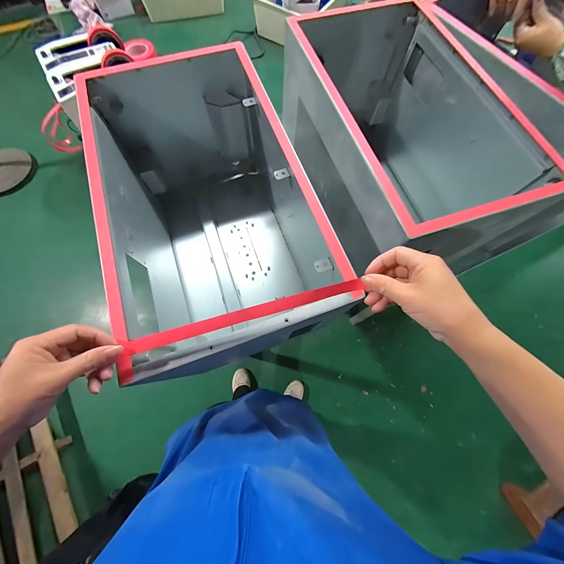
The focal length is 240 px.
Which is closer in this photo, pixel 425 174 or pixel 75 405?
pixel 425 174

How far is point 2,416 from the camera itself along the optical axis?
0.192m

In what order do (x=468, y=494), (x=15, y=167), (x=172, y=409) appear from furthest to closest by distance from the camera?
1. (x=15, y=167)
2. (x=172, y=409)
3. (x=468, y=494)

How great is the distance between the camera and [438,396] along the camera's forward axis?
3.721ft

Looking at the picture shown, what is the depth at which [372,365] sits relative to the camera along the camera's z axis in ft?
4.141

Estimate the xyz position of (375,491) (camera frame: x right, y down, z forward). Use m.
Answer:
(0.426, 0.961, 1.095)

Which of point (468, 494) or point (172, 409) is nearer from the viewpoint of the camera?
point (468, 494)

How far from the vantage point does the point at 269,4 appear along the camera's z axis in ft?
2.871

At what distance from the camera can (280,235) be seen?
26.39 inches

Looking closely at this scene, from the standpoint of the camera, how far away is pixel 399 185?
2.562ft

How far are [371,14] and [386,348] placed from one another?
49.45 inches

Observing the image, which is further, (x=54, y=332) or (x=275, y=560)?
(x=54, y=332)

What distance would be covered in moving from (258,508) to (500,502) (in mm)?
1328

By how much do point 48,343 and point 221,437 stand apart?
9.21 inches

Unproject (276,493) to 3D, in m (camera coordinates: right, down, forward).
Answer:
(-0.005, 0.188, 0.213)

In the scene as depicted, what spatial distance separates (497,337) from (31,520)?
5.831ft

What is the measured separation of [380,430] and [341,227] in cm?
112.7

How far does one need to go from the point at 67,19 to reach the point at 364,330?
1.959 m

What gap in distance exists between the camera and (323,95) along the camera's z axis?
43.4 cm

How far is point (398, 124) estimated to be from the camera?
0.678 metres

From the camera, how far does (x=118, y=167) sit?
1.481ft

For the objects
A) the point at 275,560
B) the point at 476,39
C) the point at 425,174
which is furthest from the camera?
the point at 425,174

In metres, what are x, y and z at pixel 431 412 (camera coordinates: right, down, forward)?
(0.713, 0.619, 1.138)
